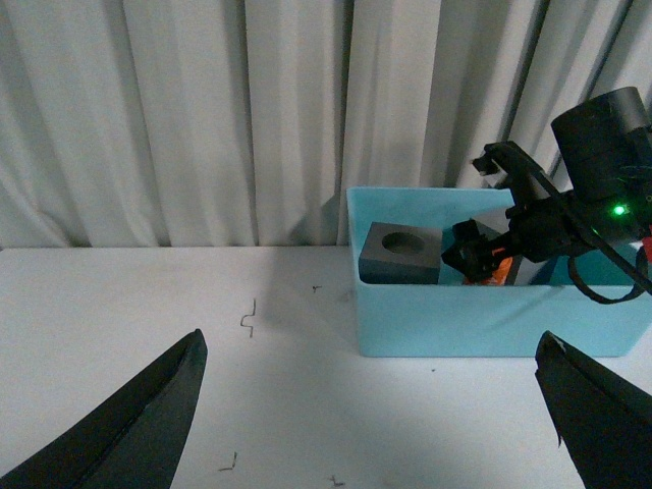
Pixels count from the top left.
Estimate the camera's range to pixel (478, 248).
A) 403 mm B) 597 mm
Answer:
A
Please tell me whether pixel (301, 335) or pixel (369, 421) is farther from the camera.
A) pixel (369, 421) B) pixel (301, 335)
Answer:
B
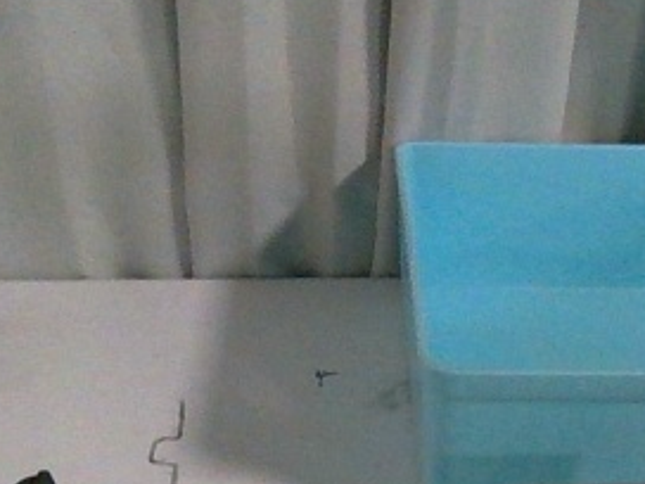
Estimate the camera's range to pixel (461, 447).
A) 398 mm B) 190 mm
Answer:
A
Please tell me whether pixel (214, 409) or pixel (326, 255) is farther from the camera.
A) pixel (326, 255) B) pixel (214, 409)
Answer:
A
